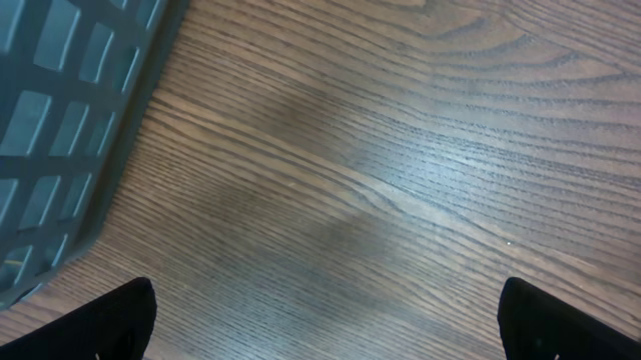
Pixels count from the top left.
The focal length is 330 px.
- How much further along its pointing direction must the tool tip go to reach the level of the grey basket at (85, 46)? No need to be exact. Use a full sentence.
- Looking down the gripper's axis, the fingertips are behind the grey basket at (85, 46) by 3 in.
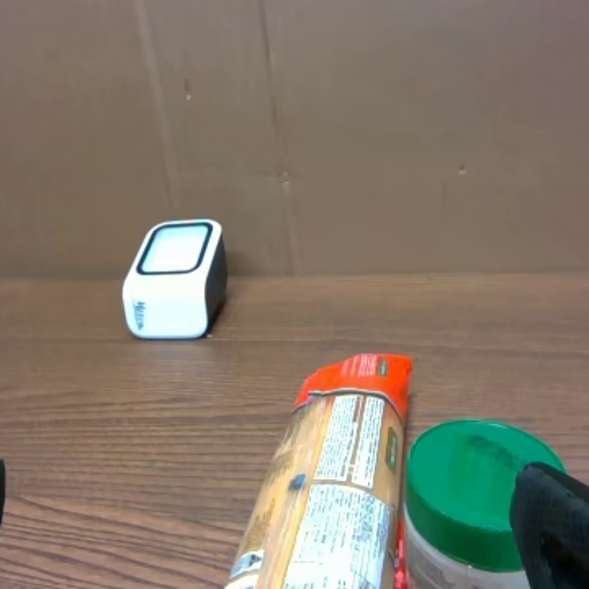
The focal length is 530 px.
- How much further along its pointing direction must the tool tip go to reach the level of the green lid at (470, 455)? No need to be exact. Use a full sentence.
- Looking down the gripper's axis, the fingertips are behind the green lid at (470, 455) by 4 in.
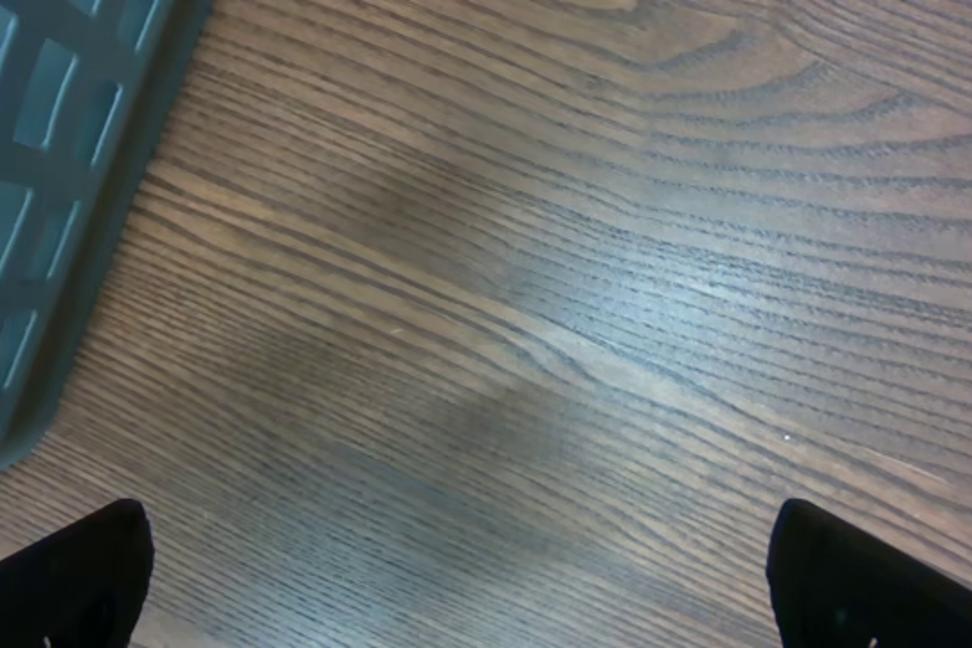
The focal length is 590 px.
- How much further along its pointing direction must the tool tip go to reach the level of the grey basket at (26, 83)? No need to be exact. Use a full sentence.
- Looking down the gripper's axis, the fingertips are behind the grey basket at (26, 83) by 3 in.
